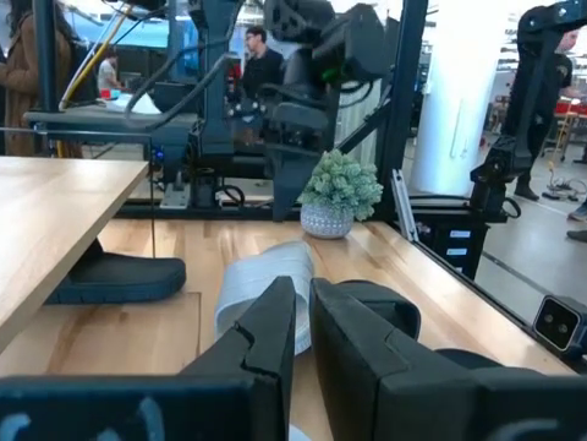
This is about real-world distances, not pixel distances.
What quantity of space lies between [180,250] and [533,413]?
0.566 meters

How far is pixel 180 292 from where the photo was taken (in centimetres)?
46.0

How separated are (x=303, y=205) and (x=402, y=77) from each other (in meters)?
0.299

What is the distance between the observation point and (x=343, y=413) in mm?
74

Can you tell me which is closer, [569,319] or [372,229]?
[569,319]

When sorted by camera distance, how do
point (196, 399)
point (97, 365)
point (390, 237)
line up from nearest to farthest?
point (196, 399) → point (97, 365) → point (390, 237)

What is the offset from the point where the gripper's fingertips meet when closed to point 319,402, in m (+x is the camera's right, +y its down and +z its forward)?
(0.017, 0.116, 0.187)

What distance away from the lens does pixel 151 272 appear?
0.448 meters

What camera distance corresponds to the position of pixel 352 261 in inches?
23.14

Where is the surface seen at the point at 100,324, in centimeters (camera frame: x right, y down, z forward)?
(-19.5, 10.5, 38.6)

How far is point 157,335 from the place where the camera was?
0.381m

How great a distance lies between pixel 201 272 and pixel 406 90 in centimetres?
50.6

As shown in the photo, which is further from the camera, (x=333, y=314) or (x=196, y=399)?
(x=333, y=314)

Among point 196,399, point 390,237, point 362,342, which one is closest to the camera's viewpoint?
point 196,399

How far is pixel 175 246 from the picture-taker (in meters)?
0.582

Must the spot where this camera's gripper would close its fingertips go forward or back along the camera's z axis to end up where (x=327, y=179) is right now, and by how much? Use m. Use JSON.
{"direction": "forward", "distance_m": 0.547}

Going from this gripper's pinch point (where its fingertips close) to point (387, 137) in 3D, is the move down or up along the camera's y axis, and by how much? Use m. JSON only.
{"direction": "up", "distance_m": 0.177}

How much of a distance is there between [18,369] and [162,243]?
288 millimetres

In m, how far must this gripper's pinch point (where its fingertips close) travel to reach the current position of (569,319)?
0.406

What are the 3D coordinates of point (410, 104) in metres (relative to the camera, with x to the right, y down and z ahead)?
(0.215, -0.214, 0.751)

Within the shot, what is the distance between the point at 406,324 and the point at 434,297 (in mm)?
161

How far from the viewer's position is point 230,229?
665mm

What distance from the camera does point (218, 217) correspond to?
708 millimetres

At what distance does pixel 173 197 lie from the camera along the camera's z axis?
70.9cm

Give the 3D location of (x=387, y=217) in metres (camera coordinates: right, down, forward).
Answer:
(0.181, -0.006, 0.788)

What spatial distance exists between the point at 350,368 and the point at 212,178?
2.237 feet

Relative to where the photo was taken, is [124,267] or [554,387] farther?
[124,267]
